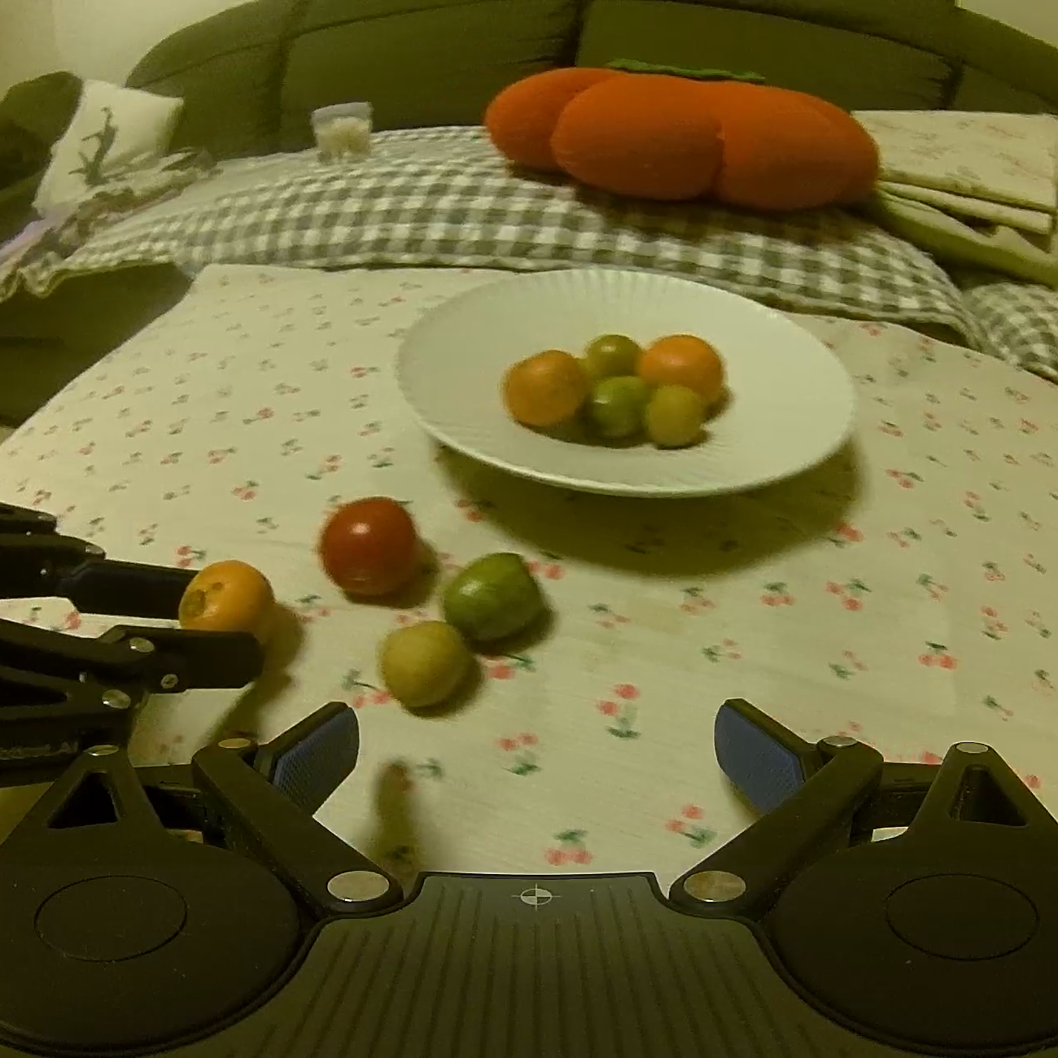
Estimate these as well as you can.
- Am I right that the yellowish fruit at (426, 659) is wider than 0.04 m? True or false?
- false
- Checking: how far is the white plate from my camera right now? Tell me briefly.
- About 0.25 m from the camera.
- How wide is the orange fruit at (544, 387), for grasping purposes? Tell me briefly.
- I'd estimate 0.04 m.
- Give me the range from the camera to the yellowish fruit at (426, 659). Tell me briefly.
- Roughly 0.17 m from the viewpoint.
